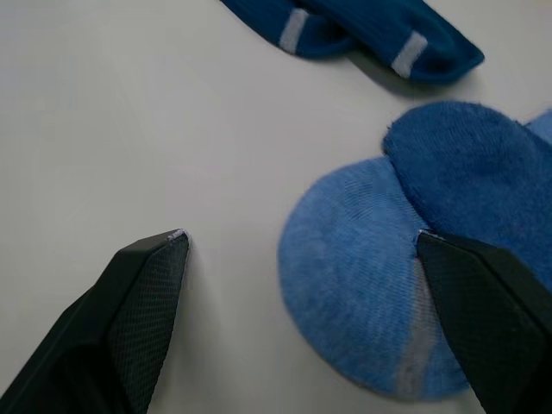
* **distance camera to the light blue sock at [354, 293] (millimetres):** 94
* **the light blue sock at [354, 293] / the spot at [364, 157] distance (millimetres):** 54
* **the spot at [309, 298] compared to the spot at [39, 348], nearer:** spot at [39, 348]
* **true distance the spot at [405, 184] to the spot at [309, 298] (millimetres):** 51
